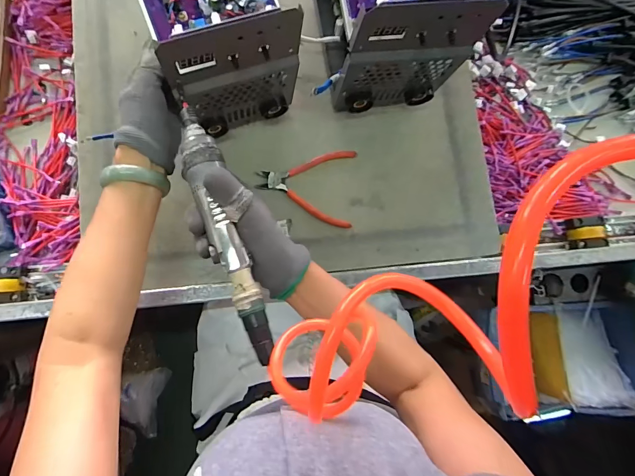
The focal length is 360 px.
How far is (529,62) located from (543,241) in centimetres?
32.3

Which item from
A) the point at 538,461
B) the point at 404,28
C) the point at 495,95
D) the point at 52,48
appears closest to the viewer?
the point at 404,28

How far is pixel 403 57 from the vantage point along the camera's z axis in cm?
44.5

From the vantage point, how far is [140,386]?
1.104 meters

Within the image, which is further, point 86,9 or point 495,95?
point 495,95

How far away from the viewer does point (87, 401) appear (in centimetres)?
27.7

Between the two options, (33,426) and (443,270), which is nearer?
(33,426)

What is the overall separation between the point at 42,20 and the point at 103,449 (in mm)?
643

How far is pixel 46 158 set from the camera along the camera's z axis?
53.6 cm

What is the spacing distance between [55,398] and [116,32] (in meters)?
0.510

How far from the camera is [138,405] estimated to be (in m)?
1.090

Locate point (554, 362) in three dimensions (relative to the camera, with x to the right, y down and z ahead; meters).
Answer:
(0.366, 0.194, 0.609)

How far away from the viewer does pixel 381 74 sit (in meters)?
0.474

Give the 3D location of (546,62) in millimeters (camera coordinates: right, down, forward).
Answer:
(404, -315, 695)

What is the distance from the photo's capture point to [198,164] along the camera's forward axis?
34.6 cm

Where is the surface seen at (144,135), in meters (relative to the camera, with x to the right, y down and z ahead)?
(-0.177, -0.104, 0.355)

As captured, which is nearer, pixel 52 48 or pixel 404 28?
pixel 404 28

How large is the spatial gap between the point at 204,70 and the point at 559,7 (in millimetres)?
685

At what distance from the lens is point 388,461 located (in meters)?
0.273

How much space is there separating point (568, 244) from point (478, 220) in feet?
0.541

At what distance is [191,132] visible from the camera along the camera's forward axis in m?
0.361

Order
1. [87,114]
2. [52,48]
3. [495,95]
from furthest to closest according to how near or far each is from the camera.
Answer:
[495,95] > [52,48] > [87,114]

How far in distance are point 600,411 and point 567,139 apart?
0.442m
